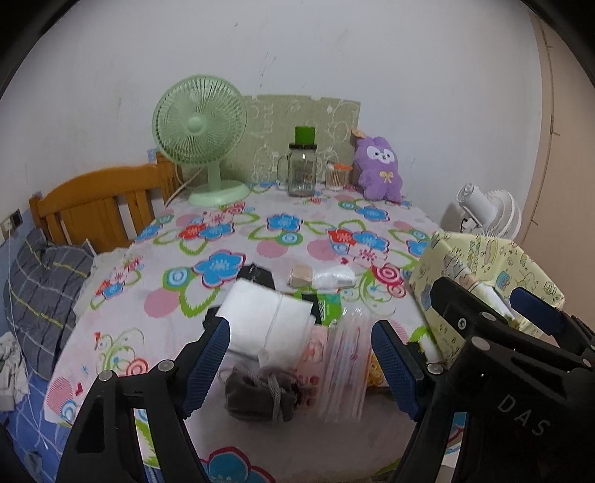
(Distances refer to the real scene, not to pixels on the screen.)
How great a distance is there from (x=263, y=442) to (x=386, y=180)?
2.076 feet

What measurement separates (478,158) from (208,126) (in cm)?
99.2

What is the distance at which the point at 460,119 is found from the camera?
58.1 centimetres

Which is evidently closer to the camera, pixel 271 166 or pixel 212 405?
pixel 212 405

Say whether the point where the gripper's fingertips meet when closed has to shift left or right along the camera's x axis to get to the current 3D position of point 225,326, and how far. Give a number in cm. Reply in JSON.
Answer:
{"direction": "left", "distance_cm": 3.8}

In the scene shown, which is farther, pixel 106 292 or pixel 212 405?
pixel 106 292

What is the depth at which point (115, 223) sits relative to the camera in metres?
0.659

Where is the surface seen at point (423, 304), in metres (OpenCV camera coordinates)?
(0.160, 0.058, 0.263)

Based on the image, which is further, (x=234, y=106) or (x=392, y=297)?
(x=234, y=106)

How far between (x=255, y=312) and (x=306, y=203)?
40.4 cm

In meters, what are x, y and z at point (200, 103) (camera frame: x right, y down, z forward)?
(-0.202, -0.319, 0.353)

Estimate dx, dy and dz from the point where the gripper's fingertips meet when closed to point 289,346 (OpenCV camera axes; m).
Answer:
(-0.009, 0.040, 0.057)

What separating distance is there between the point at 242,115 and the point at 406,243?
432mm

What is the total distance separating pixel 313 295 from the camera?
0.854 ft

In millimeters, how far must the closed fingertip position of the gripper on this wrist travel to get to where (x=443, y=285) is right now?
84

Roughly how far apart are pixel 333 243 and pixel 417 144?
1.869 ft

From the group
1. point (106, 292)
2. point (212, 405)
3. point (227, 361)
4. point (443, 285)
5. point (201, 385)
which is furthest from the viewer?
point (106, 292)

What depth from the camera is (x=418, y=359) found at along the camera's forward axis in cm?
7.8

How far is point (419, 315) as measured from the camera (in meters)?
0.268

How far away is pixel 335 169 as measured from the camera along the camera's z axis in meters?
0.605

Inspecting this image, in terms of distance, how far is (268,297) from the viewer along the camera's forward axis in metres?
0.222

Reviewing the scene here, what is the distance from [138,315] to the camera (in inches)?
9.57

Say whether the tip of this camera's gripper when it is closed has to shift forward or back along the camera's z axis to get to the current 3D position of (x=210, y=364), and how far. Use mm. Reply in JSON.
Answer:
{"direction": "back", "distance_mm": 43}

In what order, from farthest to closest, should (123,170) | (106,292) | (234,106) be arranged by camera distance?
1. (123,170)
2. (234,106)
3. (106,292)

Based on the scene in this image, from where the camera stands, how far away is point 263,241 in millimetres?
400

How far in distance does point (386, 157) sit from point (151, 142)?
29.05 inches

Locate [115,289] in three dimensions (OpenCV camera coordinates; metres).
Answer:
(-0.293, 0.048, 0.274)
